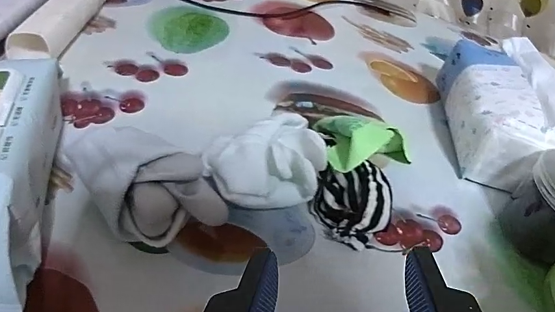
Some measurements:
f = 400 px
[INFO] true width of the white cloth at pixel (269, 166): 2.5 inches.
[INFO] Euclidean distance the green cloth at pixel (359, 139) to the white cloth at pixel (269, 166): 2.0 inches.
[INFO] depth of the green cloth at pixel (359, 139): 8.5 inches.
[INFO] the tissue pack at pixel (493, 110) distance from viewpoint: 11.3 inches.
